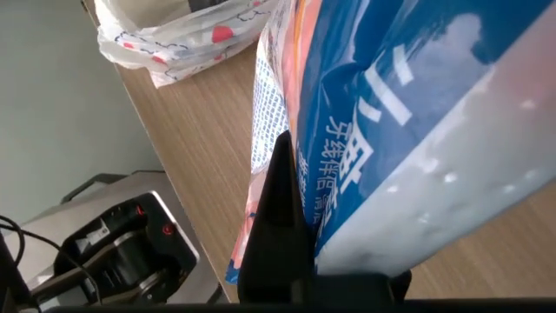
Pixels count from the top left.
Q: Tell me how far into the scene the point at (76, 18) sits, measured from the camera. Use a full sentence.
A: The camera sees the point at (76, 18) at a depth of 135.3 centimeters.
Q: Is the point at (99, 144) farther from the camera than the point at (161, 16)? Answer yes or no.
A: yes
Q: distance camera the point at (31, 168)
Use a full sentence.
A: Measured from the camera, the point at (31, 168) is 108.0 centimeters away.
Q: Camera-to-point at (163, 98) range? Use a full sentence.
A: The estimated depth of the point at (163, 98) from the camera is 39.7 centimeters.
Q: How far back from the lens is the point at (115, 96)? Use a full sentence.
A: The point at (115, 96) lies at roughly 121.4 centimeters from the camera.
